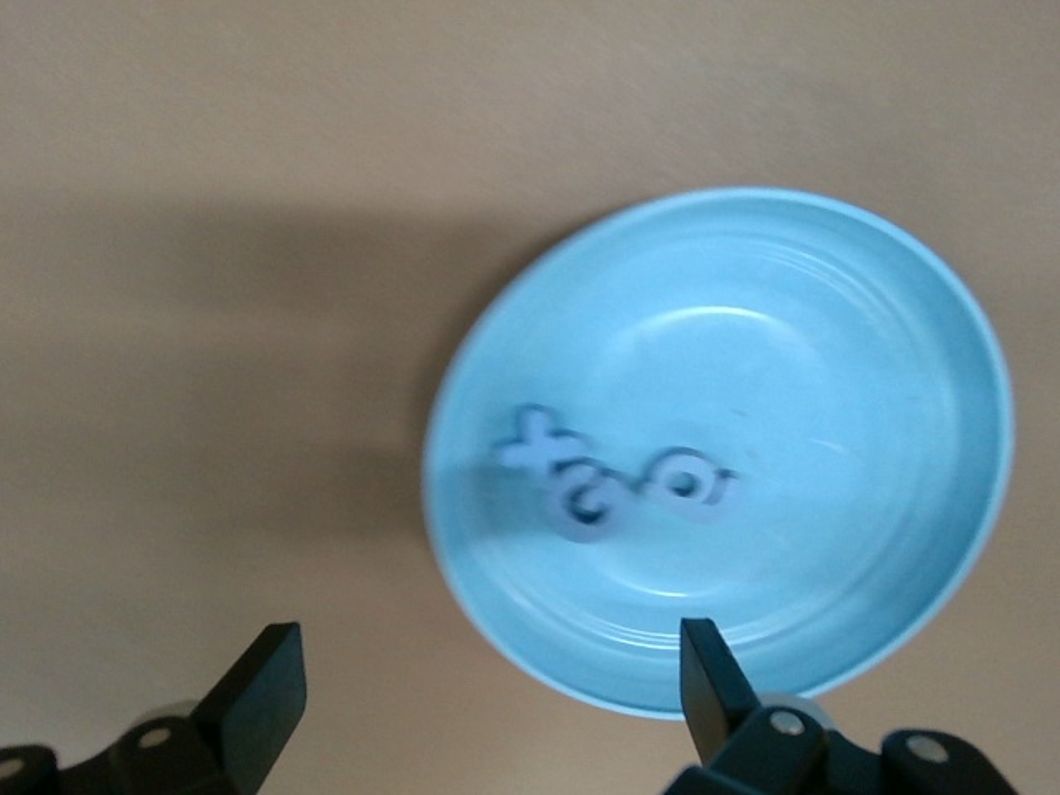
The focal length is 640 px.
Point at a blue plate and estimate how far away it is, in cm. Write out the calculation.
Pixel: (731, 409)
Edges: (425, 496), (1009, 402)
Size in pixels = √((1009 − 425)² + (496 − 402)²) = 592 px
Real size ≈ 19.5 cm
Depth = focal length × real size / size in pixels = 640 × 19.5 / 592 = 21.1 cm
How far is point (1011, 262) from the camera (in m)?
0.220
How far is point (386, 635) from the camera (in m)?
0.260
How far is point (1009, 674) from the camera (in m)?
0.277
